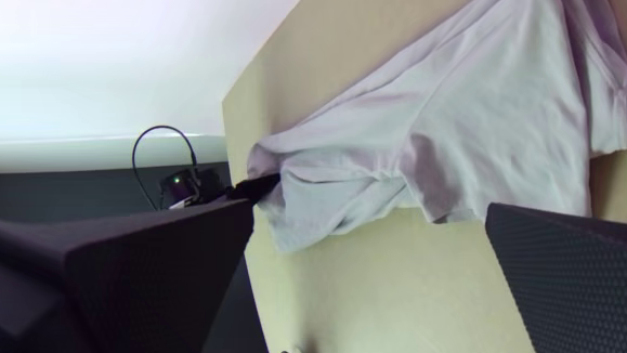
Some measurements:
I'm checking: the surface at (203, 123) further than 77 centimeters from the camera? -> yes
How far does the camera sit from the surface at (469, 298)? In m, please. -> 0.329 meters
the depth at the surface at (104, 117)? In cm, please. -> 98.6 centimeters
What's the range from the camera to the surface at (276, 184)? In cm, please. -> 64.0 centimeters
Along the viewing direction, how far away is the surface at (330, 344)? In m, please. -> 0.609 meters
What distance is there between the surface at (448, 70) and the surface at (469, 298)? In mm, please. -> 219 millimeters
